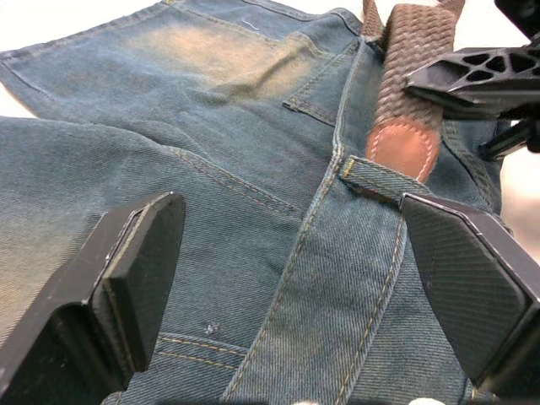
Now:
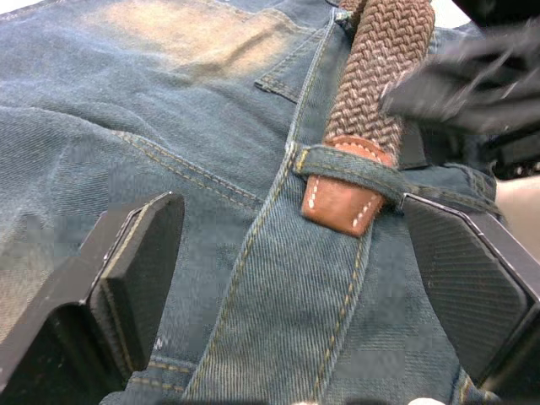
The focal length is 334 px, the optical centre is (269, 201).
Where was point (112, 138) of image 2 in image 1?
[165, 152]
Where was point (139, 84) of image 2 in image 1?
[183, 104]
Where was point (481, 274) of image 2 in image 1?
on the gripper
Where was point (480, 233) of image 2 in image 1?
on the gripper
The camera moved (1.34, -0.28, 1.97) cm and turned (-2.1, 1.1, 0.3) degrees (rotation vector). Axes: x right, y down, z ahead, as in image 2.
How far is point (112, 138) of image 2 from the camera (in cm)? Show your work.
Same point in image 1: (165, 152)
Lens distortion: small
Without the rotation = (165, 152) rotated by (2.1, -1.1, -0.3) degrees = (157, 140)
Disparity in x = 157 − 112 = 45 px
Pixels from centre = 157 − 269 = -112 px
Depth = (focal length × move right − pixels from centre × move ahead) ÷ disparity = (334 × 1.34 − (-112) × 1.97) ÷ 45 = (447.56 − (-220.64)) ÷ 45 = 668.2 ÷ 45 = 14.8 cm
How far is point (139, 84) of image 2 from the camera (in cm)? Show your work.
Same point in image 1: (183, 104)
Lens distortion: small
Without the rotation = (183, 104) rotated by (2.1, -1.1, -0.3) degrees = (175, 91)
Disparity in x = 175 − 139 = 36 px
Pixels from centre = 175 − 269 = -94 px
Depth = (focal length × move right − pixels from centre × move ahead) ÷ disparity = (334 × 1.34 − (-94) × 1.97) ÷ 36 = (447.56 − (-185.18)) ÷ 36 = 632.74 ÷ 36 = 17.6 cm
